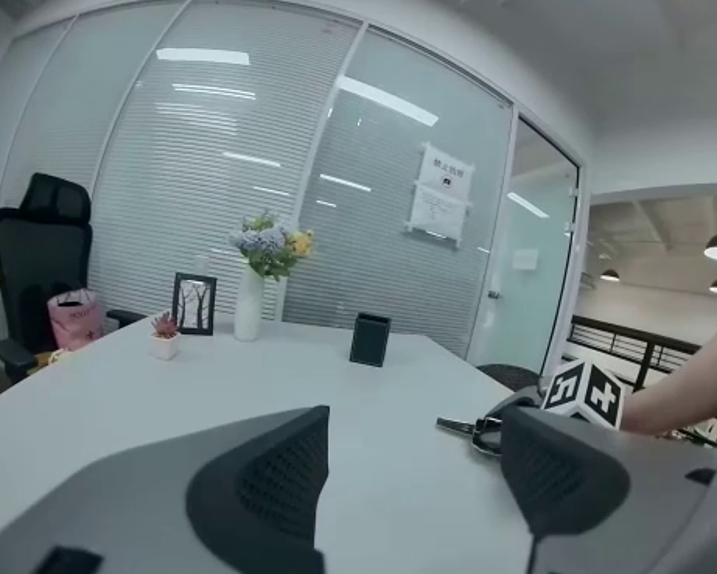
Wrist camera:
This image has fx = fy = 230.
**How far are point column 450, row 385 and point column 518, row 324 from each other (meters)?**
1.348m

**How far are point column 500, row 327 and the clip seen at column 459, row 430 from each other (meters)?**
1.378m

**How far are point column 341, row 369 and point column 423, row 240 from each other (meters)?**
0.846m

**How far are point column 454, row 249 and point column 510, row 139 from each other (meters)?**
0.883m

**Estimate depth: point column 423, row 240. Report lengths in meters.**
Close to 1.161m.

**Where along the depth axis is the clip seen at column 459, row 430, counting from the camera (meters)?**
Depth: 0.319m.

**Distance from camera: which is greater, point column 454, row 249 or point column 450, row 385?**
That would be point column 454, row 249.

